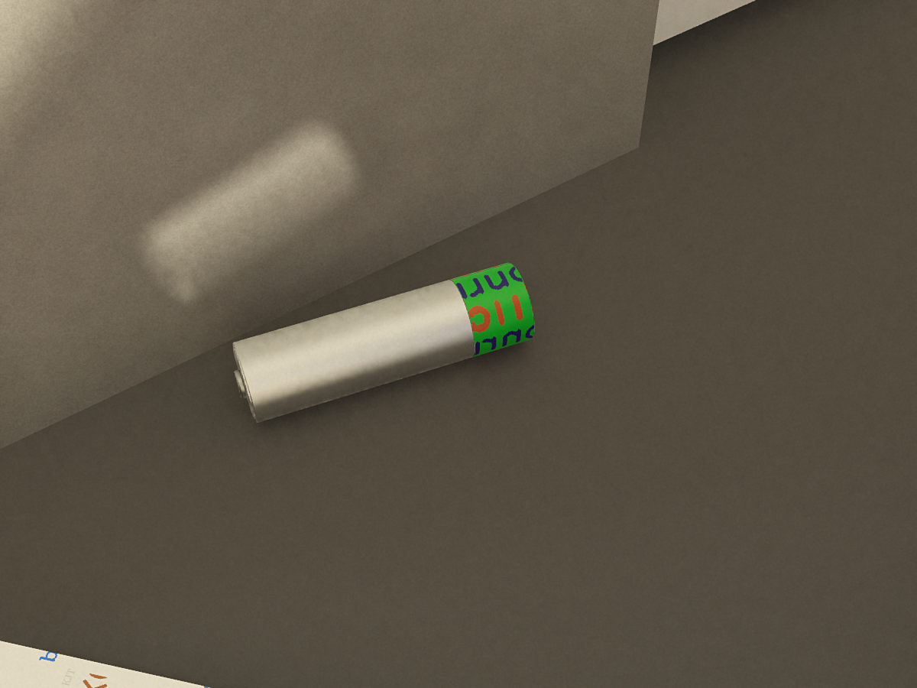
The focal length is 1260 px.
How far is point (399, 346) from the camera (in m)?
0.272
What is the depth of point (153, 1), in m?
0.218
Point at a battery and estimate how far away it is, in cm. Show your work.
Location: (383, 341)
Edge pixels: (238, 384), (529, 297)
Size in the image = √((529 - 238)² + (384 - 297)²) = 304 px
Real size ≈ 6.6 cm
Distance = focal length × real size / size in the image = 1260 × 6.6 / 304 = 27.4 cm
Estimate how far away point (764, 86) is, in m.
0.345
